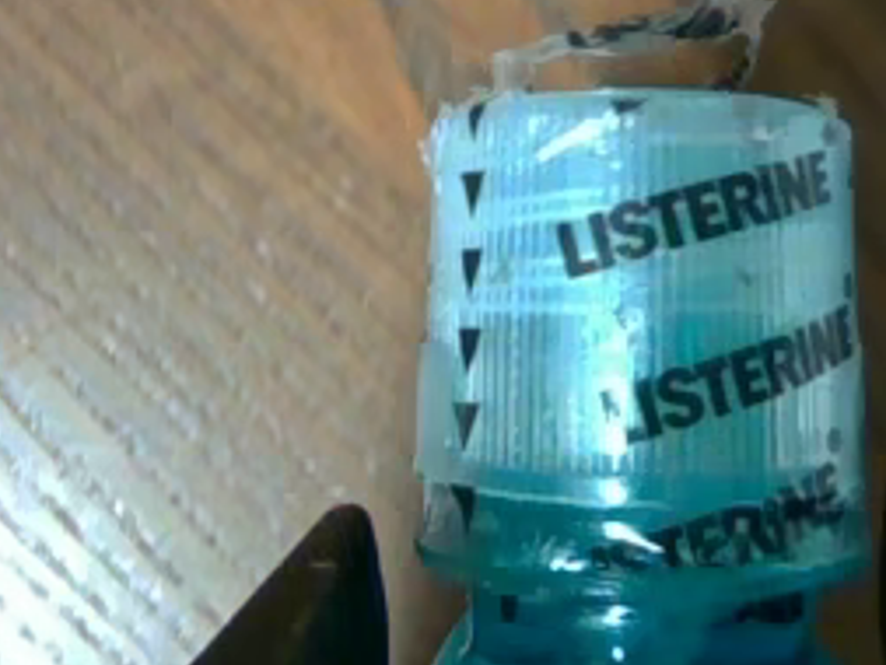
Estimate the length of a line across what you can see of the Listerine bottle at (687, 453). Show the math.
Actual size ≈ 3.2 cm
Endpoints: (418, 453), (863, 453)
Size in the image = 863 − 418 = 445 px
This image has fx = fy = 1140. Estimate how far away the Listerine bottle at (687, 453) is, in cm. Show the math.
Distance from the camera = focal length × actual size ÷ size in the image = 1140 × 3.2 ÷ 445 = 8.2 cm
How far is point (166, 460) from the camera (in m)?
0.117
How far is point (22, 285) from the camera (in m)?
0.117
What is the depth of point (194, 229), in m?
0.121
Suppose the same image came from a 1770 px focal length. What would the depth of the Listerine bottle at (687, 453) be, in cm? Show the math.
Distance from the camera = focal length × actual size ÷ size in the image = 1770 × 3.2 ÷ 445 = 12.7 cm
